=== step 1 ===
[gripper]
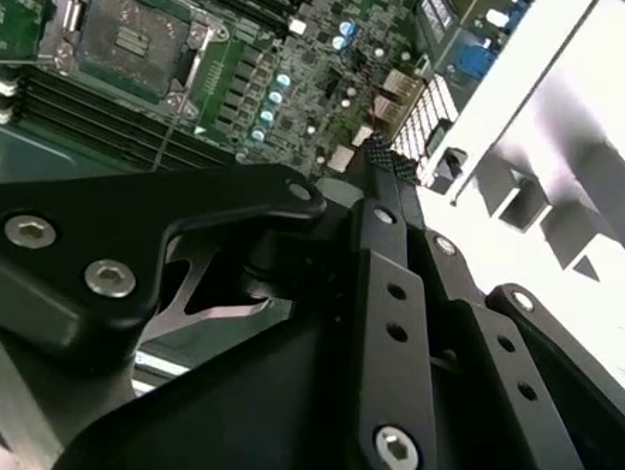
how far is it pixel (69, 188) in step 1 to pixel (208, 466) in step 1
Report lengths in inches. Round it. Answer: Approx. 2 inches.
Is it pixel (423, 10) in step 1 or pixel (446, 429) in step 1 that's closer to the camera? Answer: Pixel (446, 429) in step 1.
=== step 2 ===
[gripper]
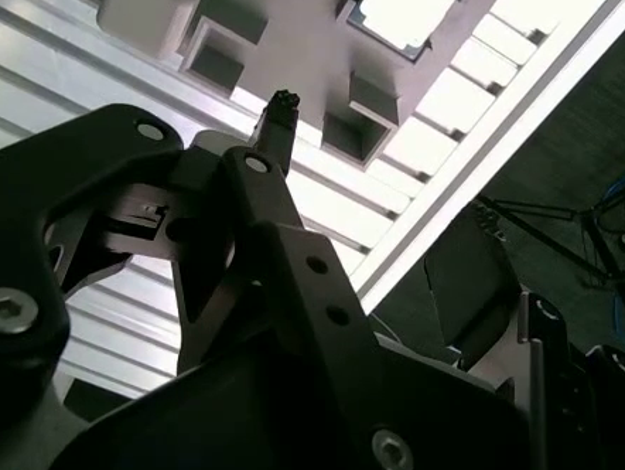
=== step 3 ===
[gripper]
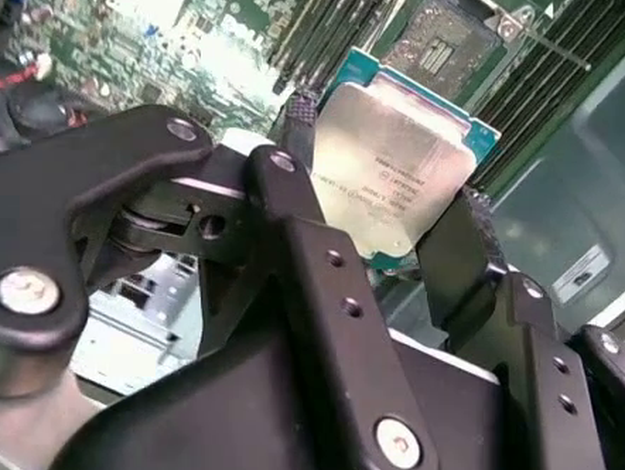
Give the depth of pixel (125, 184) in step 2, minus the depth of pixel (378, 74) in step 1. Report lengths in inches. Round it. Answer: -9 inches.
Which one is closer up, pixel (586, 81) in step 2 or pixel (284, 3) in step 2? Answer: Pixel (284, 3) in step 2.
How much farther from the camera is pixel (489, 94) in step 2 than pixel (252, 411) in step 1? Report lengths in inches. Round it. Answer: 11 inches.
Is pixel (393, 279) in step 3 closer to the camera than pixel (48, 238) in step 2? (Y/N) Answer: N.
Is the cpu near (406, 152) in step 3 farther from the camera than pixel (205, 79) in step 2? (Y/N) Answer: N.
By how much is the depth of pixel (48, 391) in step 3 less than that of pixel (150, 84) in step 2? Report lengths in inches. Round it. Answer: 12 inches.
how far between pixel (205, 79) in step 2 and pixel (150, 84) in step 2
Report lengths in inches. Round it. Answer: Approx. 3 inches.
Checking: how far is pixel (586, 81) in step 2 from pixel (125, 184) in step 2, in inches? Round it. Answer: Approx. 51 inches.
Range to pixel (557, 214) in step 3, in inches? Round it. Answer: Approx. 12 inches.
